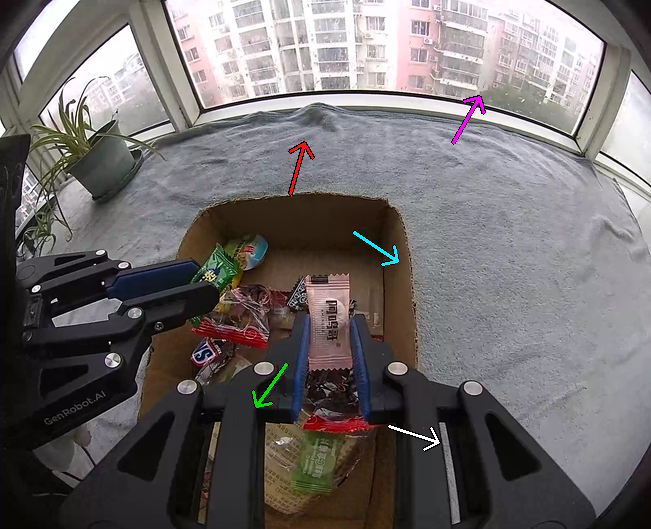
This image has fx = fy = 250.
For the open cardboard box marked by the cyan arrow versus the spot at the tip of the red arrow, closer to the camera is the open cardboard box marked by the cyan arrow.
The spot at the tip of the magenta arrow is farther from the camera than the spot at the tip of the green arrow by 27.2 cm.
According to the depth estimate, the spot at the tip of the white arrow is 4.6 cm from the camera.
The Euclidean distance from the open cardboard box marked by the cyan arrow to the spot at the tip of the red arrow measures 24.6 cm.
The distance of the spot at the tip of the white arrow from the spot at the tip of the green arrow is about 5.1 cm.
